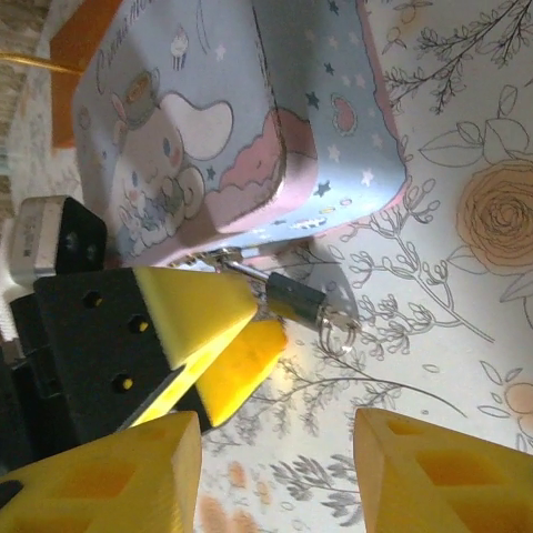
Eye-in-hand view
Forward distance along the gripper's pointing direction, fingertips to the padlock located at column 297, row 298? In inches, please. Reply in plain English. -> Along the gripper's pointing direction, the padlock located at column 297, row 298 lies ahead of the fingertips by 4.4 inches.
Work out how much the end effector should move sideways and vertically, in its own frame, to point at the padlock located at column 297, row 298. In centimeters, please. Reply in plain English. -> Aligning the claw with the padlock located at column 297, row 298 in the gripper's own frame takes 1.2 centimeters right and 2.9 centimeters down.
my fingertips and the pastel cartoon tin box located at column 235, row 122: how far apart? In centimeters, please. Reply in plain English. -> The distance separating the pastel cartoon tin box located at column 235, row 122 from the fingertips is 10.1 centimeters.
